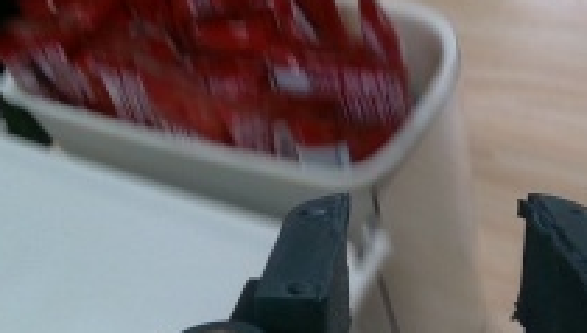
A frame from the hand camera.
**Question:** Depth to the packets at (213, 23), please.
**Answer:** Around 7.3 inches.

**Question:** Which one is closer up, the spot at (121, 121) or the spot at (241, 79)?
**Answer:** The spot at (241, 79).

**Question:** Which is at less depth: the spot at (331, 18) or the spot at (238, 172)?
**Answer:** The spot at (238, 172).

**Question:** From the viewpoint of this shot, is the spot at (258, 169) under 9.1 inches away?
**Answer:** Yes.

